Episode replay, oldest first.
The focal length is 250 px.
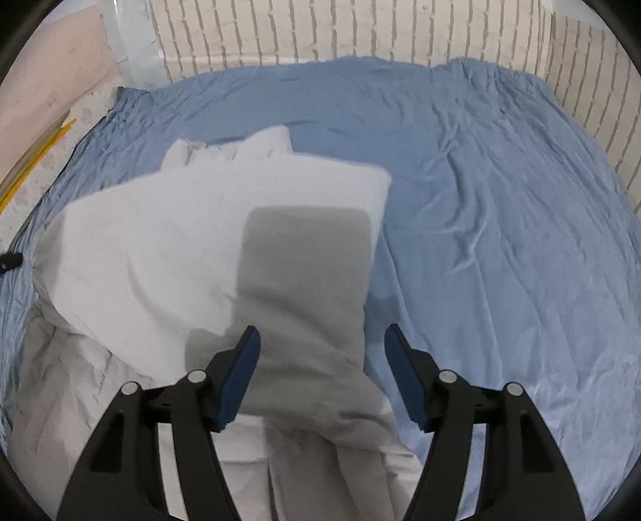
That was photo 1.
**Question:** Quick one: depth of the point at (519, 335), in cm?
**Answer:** 18.8 cm.

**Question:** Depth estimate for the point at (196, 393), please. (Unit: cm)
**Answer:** 6.2 cm.

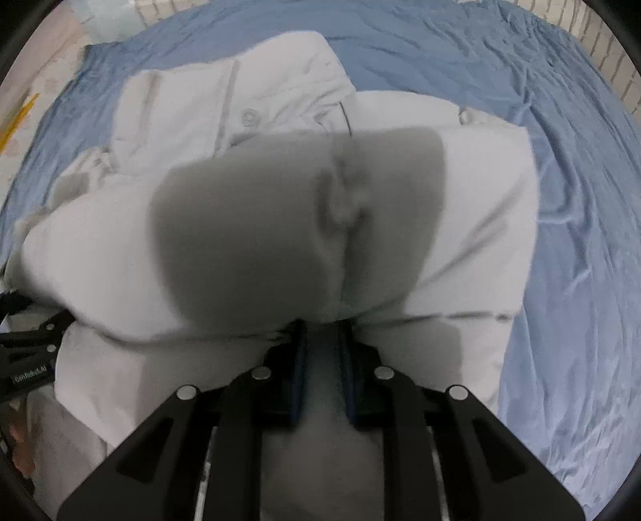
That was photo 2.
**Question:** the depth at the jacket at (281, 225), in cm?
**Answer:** 9.4 cm.

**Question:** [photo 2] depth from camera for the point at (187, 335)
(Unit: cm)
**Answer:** 9.7 cm.

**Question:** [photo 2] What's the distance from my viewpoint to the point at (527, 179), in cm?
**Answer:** 8.8 cm.

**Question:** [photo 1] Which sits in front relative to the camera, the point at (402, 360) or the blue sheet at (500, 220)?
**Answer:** The point at (402, 360).

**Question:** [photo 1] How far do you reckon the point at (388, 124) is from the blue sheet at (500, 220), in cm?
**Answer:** 27.7 cm.

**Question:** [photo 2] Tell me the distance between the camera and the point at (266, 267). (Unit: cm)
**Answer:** 9.6 cm.

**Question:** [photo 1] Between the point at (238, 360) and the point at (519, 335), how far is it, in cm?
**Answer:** 25.9 cm.

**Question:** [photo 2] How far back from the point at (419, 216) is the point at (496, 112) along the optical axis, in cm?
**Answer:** 8.4 cm.

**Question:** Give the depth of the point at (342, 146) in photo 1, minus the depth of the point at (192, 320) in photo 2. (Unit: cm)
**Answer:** 27.3 cm.

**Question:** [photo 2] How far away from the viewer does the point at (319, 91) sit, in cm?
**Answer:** 13.8 cm.

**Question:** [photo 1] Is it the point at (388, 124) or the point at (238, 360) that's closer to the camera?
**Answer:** The point at (238, 360).

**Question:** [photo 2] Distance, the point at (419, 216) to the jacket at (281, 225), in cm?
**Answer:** 5.7 cm.

